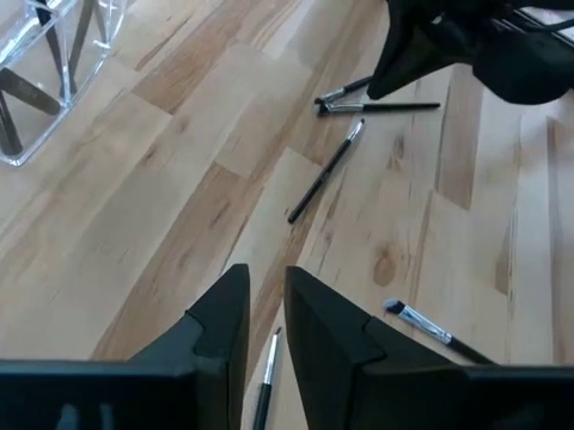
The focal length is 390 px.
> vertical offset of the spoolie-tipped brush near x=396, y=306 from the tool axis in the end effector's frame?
9.8 centimetres down
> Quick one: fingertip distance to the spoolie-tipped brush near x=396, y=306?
20.0 centimetres
